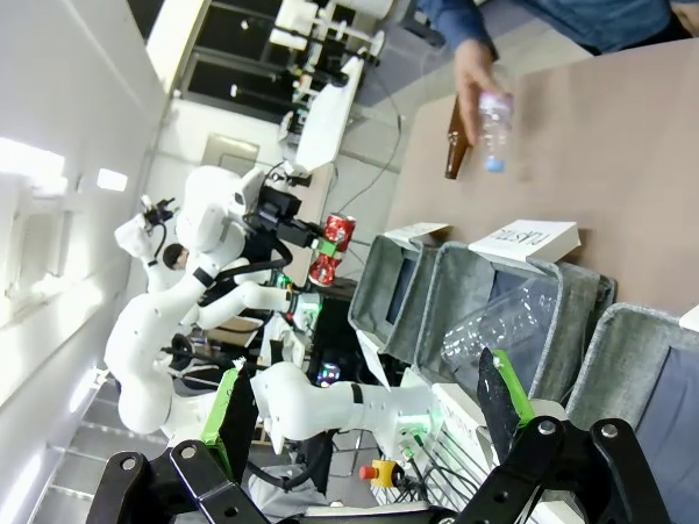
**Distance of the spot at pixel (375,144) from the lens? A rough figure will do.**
2.10 meters

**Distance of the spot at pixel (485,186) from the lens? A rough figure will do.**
0.70 meters

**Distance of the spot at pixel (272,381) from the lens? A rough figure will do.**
0.85 meters

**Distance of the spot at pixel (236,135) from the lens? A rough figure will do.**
5.51 meters

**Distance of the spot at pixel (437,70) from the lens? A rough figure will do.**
2.77 meters

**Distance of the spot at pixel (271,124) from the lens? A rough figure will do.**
5.59 meters

